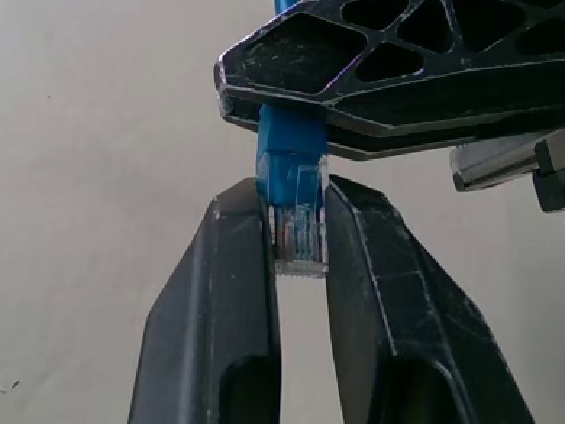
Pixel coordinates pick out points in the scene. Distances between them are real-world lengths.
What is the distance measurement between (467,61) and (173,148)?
0.386 ft

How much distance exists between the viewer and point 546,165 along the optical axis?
0.350ft

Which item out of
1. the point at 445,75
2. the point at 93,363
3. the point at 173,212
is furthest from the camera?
the point at 173,212

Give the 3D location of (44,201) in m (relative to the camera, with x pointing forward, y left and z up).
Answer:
(0.156, 0.067, 0.003)

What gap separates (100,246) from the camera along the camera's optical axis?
0.504 feet

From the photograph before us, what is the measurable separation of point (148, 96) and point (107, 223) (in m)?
0.058

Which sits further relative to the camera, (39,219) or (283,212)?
(39,219)

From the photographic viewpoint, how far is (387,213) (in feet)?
0.274

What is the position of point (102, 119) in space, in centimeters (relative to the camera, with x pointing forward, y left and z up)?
(18.2, 5.9, 3.0)

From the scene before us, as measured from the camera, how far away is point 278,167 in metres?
0.092

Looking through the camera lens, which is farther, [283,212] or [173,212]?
[173,212]

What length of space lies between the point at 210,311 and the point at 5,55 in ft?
0.525

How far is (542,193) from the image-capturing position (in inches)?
4.35

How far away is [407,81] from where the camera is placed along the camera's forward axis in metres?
0.086

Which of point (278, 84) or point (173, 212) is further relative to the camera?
point (173, 212)

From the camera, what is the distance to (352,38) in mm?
88

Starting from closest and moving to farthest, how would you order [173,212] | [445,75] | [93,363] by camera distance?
1. [445,75]
2. [93,363]
3. [173,212]

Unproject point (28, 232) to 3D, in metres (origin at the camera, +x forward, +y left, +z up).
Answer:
(0.148, 0.068, -0.005)

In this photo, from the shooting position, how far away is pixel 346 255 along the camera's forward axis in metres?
0.080

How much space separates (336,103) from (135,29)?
0.157m

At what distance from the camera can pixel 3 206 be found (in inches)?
5.92

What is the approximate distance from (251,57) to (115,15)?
152 mm

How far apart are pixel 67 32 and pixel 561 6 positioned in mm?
169
